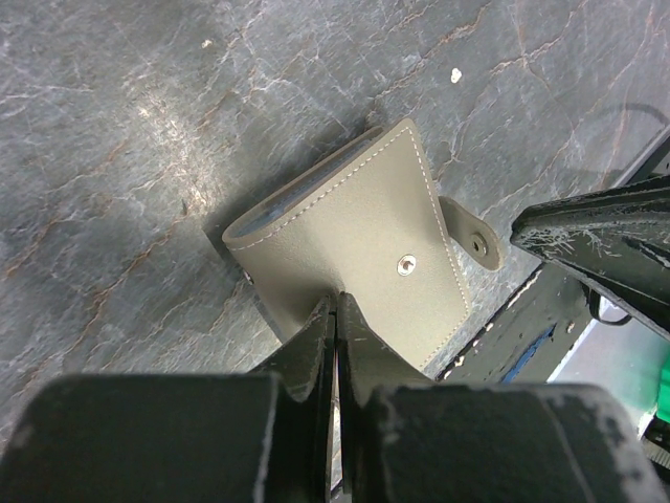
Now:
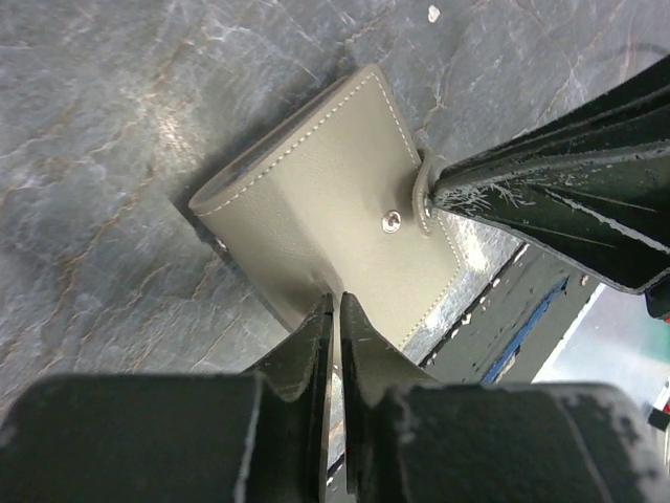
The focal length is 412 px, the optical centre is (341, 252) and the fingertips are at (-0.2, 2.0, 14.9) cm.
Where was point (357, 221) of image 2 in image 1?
[376, 263]
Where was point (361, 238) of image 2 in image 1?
[378, 279]
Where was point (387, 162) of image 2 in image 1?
[410, 210]
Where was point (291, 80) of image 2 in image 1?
[323, 130]
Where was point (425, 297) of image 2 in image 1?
[431, 338]
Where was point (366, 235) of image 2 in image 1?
[383, 276]
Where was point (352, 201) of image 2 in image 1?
[374, 244]
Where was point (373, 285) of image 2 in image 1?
[383, 324]
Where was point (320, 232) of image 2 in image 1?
[343, 272]
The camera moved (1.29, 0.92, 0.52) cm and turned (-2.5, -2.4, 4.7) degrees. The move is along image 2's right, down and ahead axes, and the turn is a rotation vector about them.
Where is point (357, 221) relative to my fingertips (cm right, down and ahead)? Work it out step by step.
Match in image 1: (376, 263)
Lens distortion: small
With the camera's turn undone = (376, 263) rotated by (2.5, 2.4, -4.7) degrees = (393, 241)
Disparity in x = 393 - 357 = 36 px
Pixels from centre = 393 - 341 = 52 px
Depth = (focal length * move right - pixels from centre * move ahead) / disparity = (412 * 1.29 - 52 * 0.52) / 36 = (531.48 - 27.04) / 36 = 504.44 / 36 = 14.0 cm
Right of the camera = (x - centre x) * depth / focal length = (357 - 341) * 14.0 / 412 = 0.5 cm
Down from the camera = (y - centre y) * depth / focal length = (221 - 252) * 14.0 / 412 = -1.1 cm
Offset = (right, down, depth) - fingertips = (0.5, -1.1, 14.0) - (-0.2, 2.0, 14.9) = (0.7, -3.1, -0.9) cm
Between the fingers? no
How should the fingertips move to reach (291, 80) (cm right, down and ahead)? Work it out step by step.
Match in image 1: (323, 130)
Lens distortion: small
With the camera's turn undone = (323, 130) rotated by (2.5, 2.4, -4.7) degrees = (329, 112)
Disparity in x = 329 - 291 = 38 px
Pixels from centre = 329 - 341 = -12 px
Depth = (focal length * move right - pixels from centre * move ahead) / disparity = (412 * 1.29 - (-12) * 0.52) / 38 = (531.48 - (-6.24)) / 38 = 537.72 / 38 = 14.2 cm
Right of the camera = (x - centre x) * depth / focal length = (291 - 341) * 14.2 / 412 = -1.7 cm
Down from the camera = (y - centre y) * depth / focal length = (80 - 252) * 14.2 / 412 = -5.9 cm
Offset = (right, down, depth) - fingertips = (-1.7, -5.9, 14.2) - (-0.2, 2.0, 14.9) = (-1.5, -7.9, -0.7) cm
Between the fingers? no
